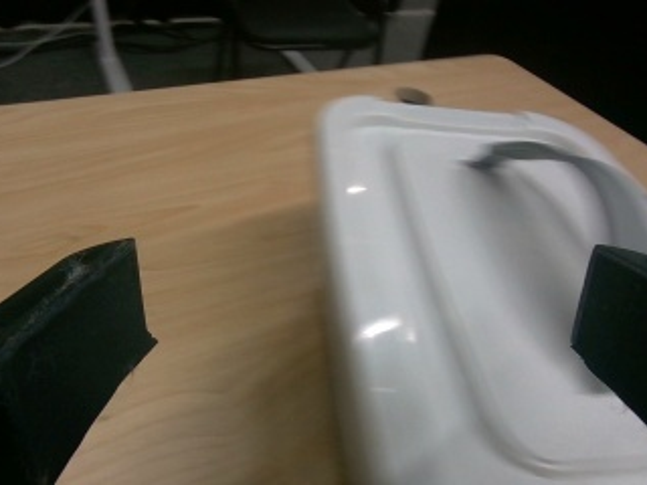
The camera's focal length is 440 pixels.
The depth of the spot at pixel (286,314) is 30.1 cm.
Along the camera's viewing axis, the spot at pixel (201,296) is 30.0 cm out.
The picture puts the spot at pixel (49,300) at a depth of 6.4 cm.
Taking depth into account, the spot at pixel (61,247) and the spot at pixel (286,314) are 16.9 cm apart.
Measured from the camera, the spot at pixel (152,152) is 40.0 cm away.
As for the spot at pixel (498,61) and the spot at pixel (61,247), the farther away is the spot at pixel (498,61).
